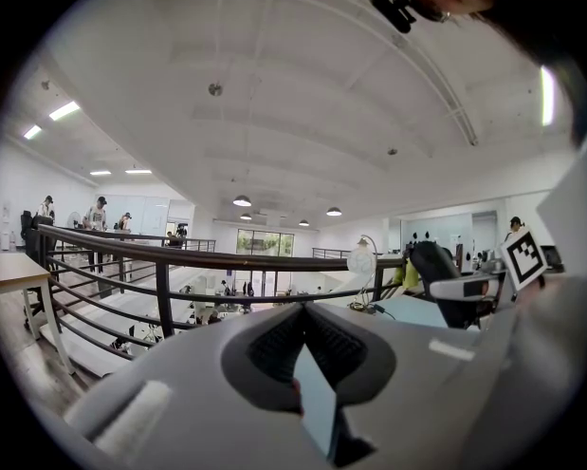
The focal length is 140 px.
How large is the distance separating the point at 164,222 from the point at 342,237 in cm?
705.0

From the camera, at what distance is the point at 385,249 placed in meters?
4.42

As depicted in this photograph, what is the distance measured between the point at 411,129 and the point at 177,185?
17.994 ft

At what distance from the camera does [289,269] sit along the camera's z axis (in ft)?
2.45

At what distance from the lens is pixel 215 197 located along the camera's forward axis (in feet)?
18.49

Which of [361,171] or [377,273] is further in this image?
[361,171]

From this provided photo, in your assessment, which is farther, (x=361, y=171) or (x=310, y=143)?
(x=361, y=171)

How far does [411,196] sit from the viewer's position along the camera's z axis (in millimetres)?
3457

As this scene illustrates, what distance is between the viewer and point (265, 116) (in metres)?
2.45

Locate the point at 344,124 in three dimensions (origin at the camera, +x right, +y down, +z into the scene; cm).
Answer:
(107.7, -234.6, 248.1)

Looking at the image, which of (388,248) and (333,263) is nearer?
(333,263)

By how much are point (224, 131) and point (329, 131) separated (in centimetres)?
244.9

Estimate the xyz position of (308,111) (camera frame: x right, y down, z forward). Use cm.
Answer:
(28.6, -244.0, 228.5)

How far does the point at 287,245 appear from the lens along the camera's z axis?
7.55 meters

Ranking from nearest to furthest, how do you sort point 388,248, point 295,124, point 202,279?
point 295,124, point 388,248, point 202,279

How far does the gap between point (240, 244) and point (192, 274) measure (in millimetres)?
3201

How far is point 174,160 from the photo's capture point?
245.5cm

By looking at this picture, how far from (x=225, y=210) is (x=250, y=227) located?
4.904 feet

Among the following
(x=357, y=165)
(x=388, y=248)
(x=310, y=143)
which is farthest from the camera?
(x=388, y=248)

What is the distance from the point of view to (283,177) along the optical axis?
15.426ft

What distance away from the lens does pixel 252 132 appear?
2.87 m

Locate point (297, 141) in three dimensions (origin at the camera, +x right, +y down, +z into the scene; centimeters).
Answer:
(8.4, -231.9, 314.1)

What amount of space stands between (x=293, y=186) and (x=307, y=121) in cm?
285.6
